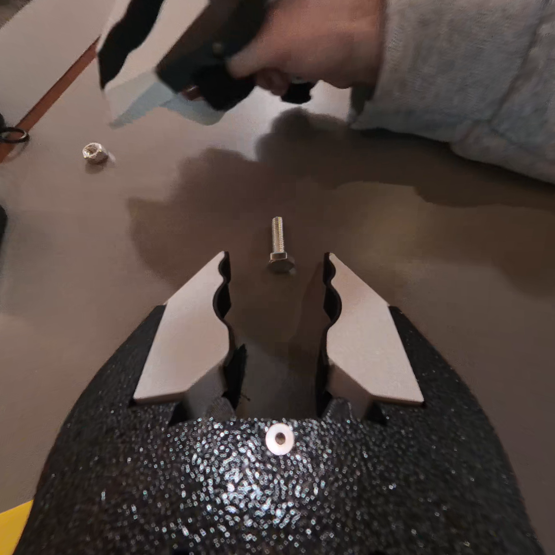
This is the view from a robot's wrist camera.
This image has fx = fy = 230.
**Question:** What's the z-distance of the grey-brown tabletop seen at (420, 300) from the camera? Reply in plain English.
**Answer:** Along the camera's viewing axis, the grey-brown tabletop seen at (420, 300) is 143mm out.

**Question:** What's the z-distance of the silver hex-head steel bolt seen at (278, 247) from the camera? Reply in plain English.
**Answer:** Along the camera's viewing axis, the silver hex-head steel bolt seen at (278, 247) is 151mm out.

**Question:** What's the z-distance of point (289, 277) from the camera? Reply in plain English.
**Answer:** Along the camera's viewing axis, point (289, 277) is 156mm out.

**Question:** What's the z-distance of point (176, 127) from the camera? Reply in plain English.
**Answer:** Along the camera's viewing axis, point (176, 127) is 212mm out.

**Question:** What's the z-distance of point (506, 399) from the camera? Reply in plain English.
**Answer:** Along the camera's viewing axis, point (506, 399) is 122mm out.

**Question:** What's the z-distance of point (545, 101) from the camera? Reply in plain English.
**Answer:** Along the camera's viewing axis, point (545, 101) is 131mm out.

